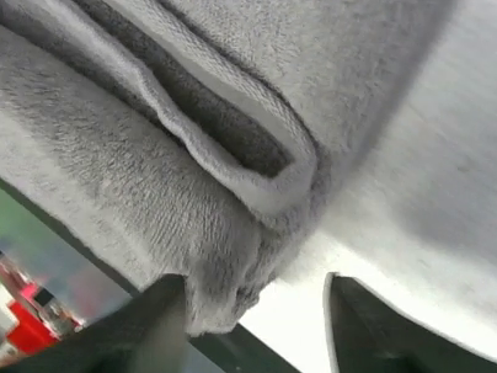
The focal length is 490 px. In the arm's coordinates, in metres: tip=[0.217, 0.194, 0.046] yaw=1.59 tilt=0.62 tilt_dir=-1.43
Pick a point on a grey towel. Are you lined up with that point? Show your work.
Grey towel: pixel (180, 84)
Spot straight below the gripper: (266, 257)
Offset right in the image ≈ -0.044 m
Offset up in the image ≈ 0.037 m
Image right, in the arm's axes = (cos(yaw), sin(yaw)) = (cos(1.59), sin(1.59)) = (-0.019, 1.000)
Image up, in the arm's axes = (-sin(yaw), cos(yaw)) = (-1.000, -0.019)
Move = offset right × image right + offset up × image up = -0.044 × (-0.019, 1.000) + 0.037 × (-1.000, -0.019) = (-0.036, -0.045) m
Goal = tip + move = (0.217, 0.194) + (-0.036, -0.045) = (0.181, 0.149) m
Length of the move = √((-0.036)² + (-0.045)²) = 0.058 m
Lined up (within 0.02 m)? 0.058 ≥ 0.02, so no
